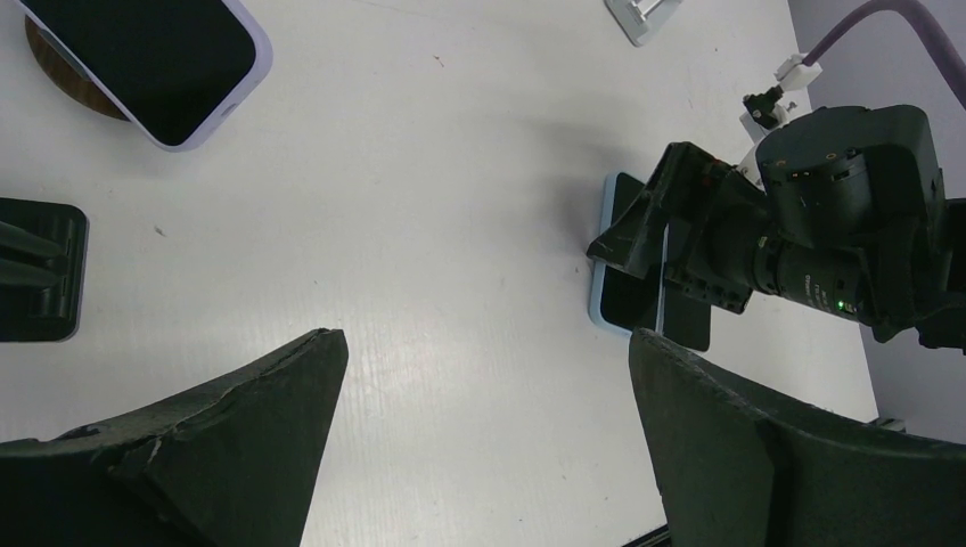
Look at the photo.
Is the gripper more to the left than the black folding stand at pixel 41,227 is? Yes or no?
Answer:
No
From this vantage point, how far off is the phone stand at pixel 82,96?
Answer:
263 millimetres
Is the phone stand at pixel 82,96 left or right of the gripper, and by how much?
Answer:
219 millimetres to the left
